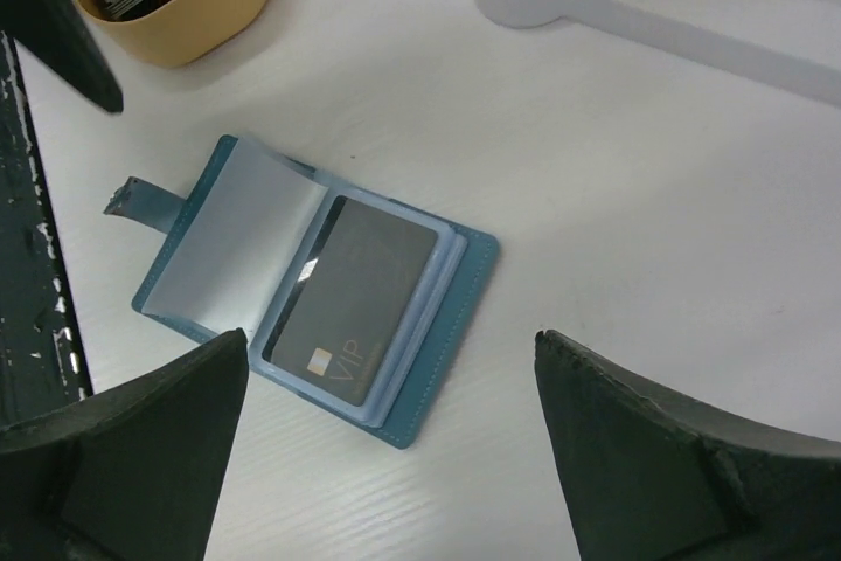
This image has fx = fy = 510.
Operator: Can you estimate how wide the black VIP credit card located at (370, 250) actually is (mm)? Tell me briefly.
Robot: Roughly 53 mm.
Operator: The black VIP credit card located at (370, 250) — real length (mm)? Tell me briefly.
Robot: Approximately 85 mm.
Operator: Say the depth of the card holder located at (234, 263). In mm, please. Tell me briefly.
Robot: 251 mm or so.
Operator: What's the depth to the black VIP credit card located at (370, 250) (mm)? Tell me briefly.
Robot: The depth is 233 mm.
